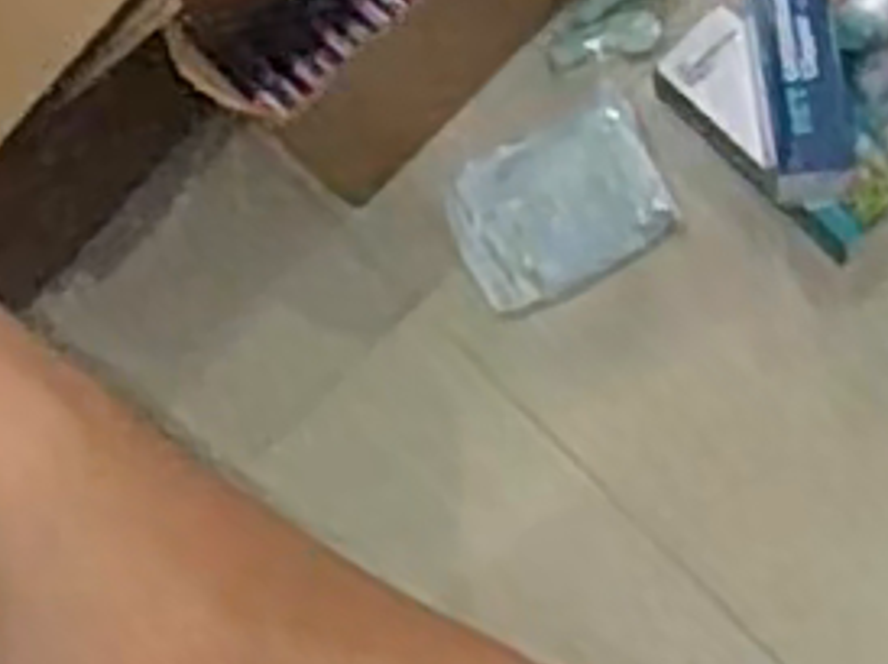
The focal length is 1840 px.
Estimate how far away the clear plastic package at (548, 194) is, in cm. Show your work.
Edge pixels: (459, 255), (655, 160)
Real span ≈ 18.1 cm
Span in the image = √((655 - 459)² + (255 - 160)²) = 218 px
Distance = focal length · real span / span in the image = 1840 · 18.1 / 218 = 152.8 cm
